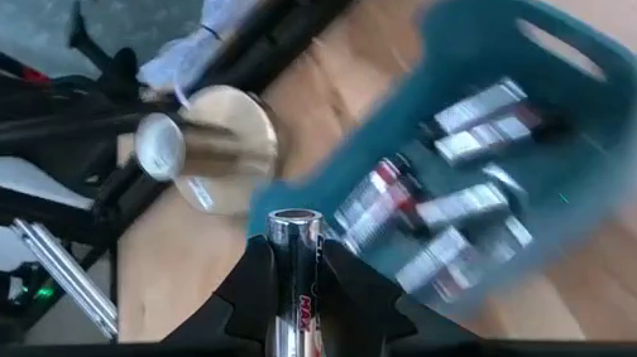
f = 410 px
the silvery battery seen at x=475, y=143 real width - 1.4 cm
distance the silvery battery seen at x=475, y=143 to the teal tray seen at x=574, y=173 - 3.9 cm
